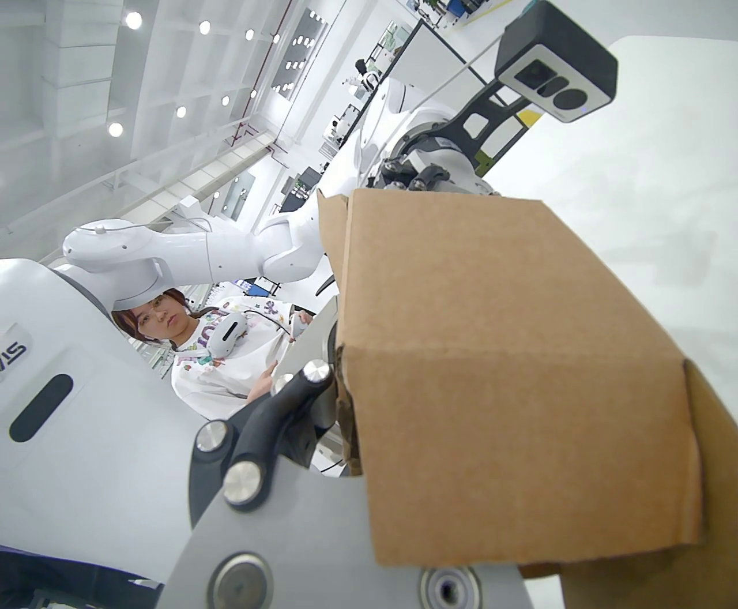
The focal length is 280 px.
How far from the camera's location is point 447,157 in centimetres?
21.2

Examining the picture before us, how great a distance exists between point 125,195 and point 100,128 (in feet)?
3.555

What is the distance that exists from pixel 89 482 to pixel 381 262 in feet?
1.316

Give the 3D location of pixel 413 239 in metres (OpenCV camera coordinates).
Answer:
(0.017, -0.016, 0.088)

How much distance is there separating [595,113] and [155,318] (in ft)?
3.625

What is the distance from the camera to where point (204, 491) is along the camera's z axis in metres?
0.060

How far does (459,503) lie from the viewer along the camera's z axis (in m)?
0.053

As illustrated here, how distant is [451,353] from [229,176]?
21.334ft

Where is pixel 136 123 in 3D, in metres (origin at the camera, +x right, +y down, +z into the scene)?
(-3.386, -2.472, 3.924)

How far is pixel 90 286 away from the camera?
0.366 meters

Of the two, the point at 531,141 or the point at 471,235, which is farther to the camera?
the point at 531,141

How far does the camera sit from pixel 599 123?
13.03 inches

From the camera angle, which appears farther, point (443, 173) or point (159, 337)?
point (159, 337)

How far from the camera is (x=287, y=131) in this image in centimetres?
578.1

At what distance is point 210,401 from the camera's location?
0.779 meters

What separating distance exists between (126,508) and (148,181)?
19.706 ft

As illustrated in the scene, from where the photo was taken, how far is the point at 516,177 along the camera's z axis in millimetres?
438

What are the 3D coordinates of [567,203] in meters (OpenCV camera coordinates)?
(0.256, -0.104, 0.327)

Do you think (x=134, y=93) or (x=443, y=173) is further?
(x=134, y=93)

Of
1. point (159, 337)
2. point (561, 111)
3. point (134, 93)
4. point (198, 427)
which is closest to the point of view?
point (561, 111)

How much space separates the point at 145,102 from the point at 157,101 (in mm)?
208

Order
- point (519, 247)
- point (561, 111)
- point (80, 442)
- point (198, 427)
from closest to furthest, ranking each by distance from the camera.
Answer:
1. point (519, 247)
2. point (561, 111)
3. point (80, 442)
4. point (198, 427)

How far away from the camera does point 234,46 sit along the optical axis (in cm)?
456.5
